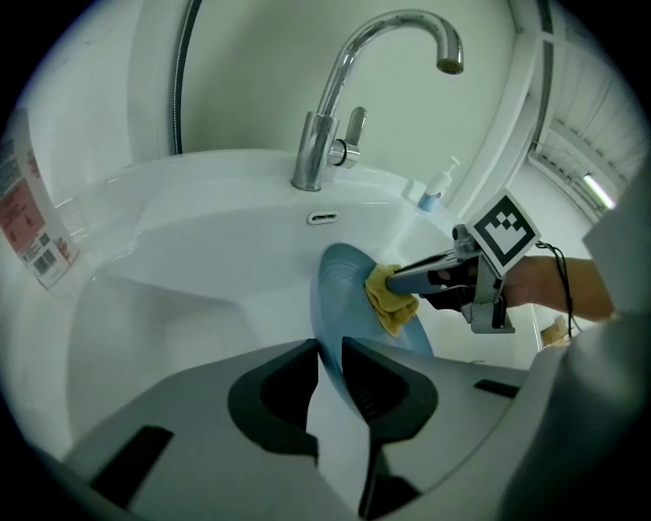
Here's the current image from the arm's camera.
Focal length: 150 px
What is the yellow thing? It is a cleaning cloth.
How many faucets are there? Just one.
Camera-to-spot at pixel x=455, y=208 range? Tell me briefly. Maybe 0.970 m.
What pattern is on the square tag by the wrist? Checkered
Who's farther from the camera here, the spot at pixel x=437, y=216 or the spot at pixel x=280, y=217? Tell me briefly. The spot at pixel x=437, y=216 is farther.
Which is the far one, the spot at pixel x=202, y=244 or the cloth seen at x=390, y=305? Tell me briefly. The cloth seen at x=390, y=305.
